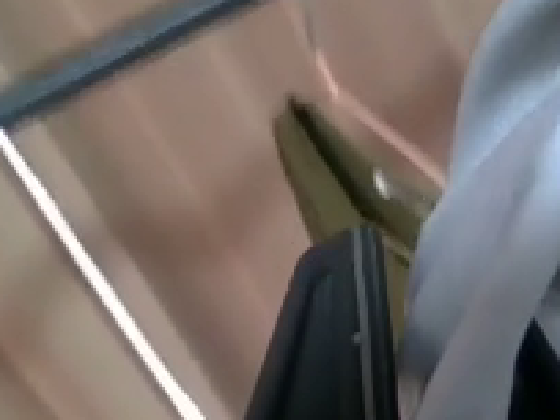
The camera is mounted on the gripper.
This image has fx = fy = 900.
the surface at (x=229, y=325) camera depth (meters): 0.847
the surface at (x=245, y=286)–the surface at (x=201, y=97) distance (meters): 0.188
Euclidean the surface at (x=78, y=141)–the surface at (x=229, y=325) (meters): 0.230
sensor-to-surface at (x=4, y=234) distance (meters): 0.739
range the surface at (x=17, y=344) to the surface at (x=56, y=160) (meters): 0.169
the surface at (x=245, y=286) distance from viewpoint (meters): 0.838
